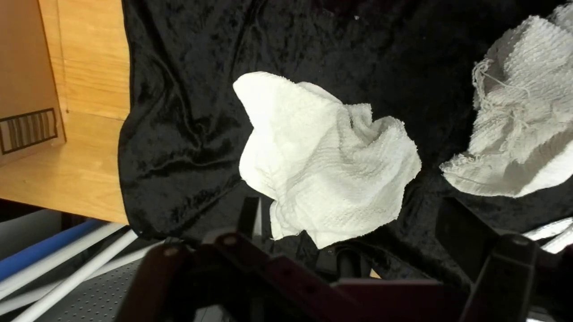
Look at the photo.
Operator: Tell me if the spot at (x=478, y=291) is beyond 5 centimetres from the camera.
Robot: yes
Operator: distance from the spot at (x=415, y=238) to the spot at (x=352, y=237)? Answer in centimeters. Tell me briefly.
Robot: The distance of the spot at (x=415, y=238) from the spot at (x=352, y=237) is about 9.1 centimetres.
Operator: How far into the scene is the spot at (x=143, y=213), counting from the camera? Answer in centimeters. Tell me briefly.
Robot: Relative to the camera, the spot at (x=143, y=213) sits at a depth of 44.2 centimetres.
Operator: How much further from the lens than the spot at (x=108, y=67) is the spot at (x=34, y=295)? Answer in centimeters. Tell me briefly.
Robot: The depth of the spot at (x=34, y=295) exceeds that of the spot at (x=108, y=67) by 50.5 centimetres.
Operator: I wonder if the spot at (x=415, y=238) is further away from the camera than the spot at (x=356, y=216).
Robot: yes
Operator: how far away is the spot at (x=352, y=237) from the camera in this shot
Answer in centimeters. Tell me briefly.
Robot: The spot at (x=352, y=237) has a depth from the camera of 37.6 centimetres.
